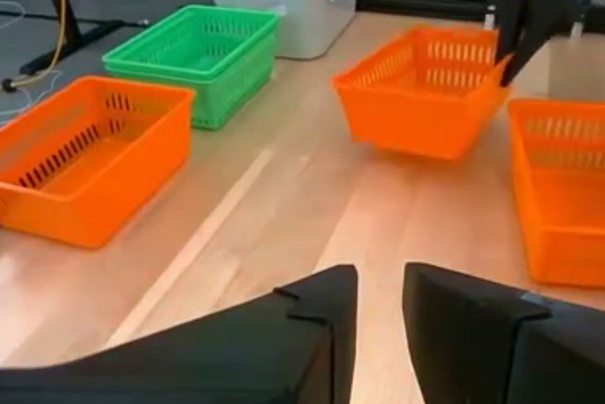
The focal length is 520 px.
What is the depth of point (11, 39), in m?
2.93
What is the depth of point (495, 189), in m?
0.43
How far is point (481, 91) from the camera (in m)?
0.40
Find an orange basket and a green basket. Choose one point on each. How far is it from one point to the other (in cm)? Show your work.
Orange basket: pixel (61, 174), depth: about 43.6 cm
Green basket: pixel (206, 50), depth: about 59.0 cm
Difference in the image plane: about 17.4 cm
Depth difference = 59.0 - 43.6 = 15.4 cm
Straight-line distance = sqrt(difference in the image plane^2 + depth difference^2) = sqrt(17.4^2 + 15.4^2) = 23.2 cm
